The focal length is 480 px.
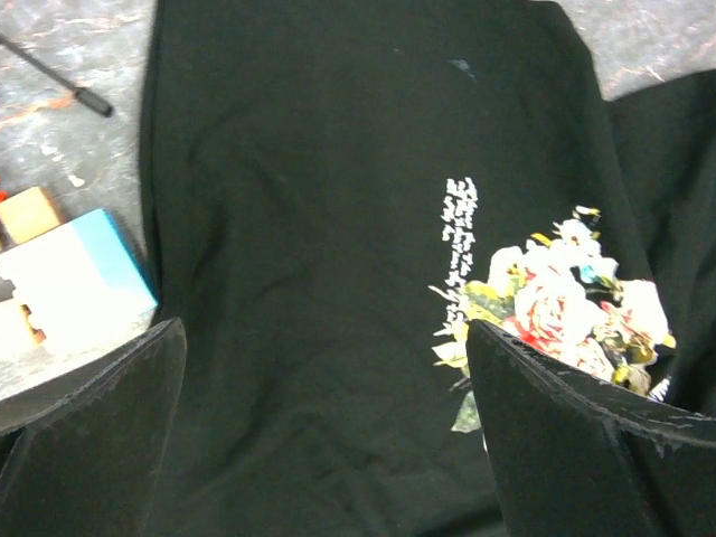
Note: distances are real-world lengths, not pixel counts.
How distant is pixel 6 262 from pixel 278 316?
0.159 metres

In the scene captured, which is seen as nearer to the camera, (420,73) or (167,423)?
(167,423)

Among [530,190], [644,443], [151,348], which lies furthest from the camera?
[530,190]

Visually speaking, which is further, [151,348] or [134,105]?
[134,105]

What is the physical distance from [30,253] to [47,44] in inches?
5.16

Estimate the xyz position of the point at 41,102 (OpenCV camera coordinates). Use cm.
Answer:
(-19.1, -10.1, 28.0)

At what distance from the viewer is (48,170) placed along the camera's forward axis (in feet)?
0.925

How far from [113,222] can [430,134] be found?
227 millimetres

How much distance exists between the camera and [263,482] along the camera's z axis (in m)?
0.321

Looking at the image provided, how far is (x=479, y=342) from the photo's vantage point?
13.8 centimetres

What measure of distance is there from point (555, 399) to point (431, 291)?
27.3cm

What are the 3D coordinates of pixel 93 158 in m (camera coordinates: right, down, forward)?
(-0.164, -0.068, 0.290)

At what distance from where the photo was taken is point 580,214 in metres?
0.394

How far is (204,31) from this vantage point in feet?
1.010

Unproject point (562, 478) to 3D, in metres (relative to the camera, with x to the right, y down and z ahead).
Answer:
(0.037, 0.038, 0.090)

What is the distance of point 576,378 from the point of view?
0.328 ft

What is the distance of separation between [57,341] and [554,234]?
36.2 cm

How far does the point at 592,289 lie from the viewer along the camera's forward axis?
40.9 cm

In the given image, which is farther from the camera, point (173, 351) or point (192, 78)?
point (192, 78)

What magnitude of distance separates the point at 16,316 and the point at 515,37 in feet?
1.279

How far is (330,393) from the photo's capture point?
0.337 metres

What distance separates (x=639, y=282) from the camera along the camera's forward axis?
382mm

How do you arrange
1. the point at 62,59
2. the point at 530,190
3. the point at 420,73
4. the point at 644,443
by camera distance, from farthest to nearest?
the point at 530,190
the point at 420,73
the point at 62,59
the point at 644,443
